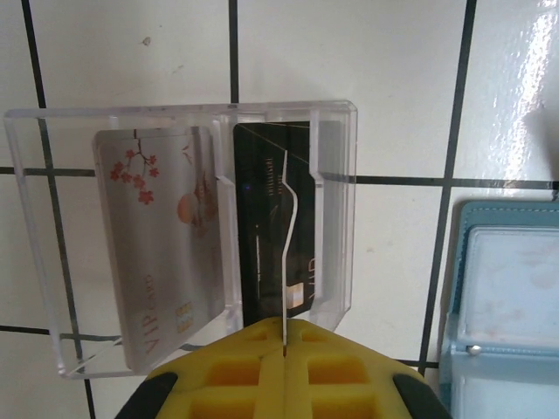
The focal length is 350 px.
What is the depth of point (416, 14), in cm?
14.4
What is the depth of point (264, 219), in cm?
13.1
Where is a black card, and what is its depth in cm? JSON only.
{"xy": [260, 144], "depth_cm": 12.4}
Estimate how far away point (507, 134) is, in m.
0.152
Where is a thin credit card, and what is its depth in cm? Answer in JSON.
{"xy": [155, 176], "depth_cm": 12.4}
